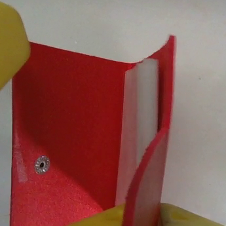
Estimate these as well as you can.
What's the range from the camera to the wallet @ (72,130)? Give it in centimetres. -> 13.4
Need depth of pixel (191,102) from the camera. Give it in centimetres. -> 14.7
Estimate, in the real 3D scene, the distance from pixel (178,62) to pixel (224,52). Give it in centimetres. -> 2.6
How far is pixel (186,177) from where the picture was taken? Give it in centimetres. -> 15.0
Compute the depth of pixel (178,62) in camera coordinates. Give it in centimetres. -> 15.0
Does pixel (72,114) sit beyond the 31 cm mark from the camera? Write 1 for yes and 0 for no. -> 0
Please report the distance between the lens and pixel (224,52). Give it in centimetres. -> 14.0
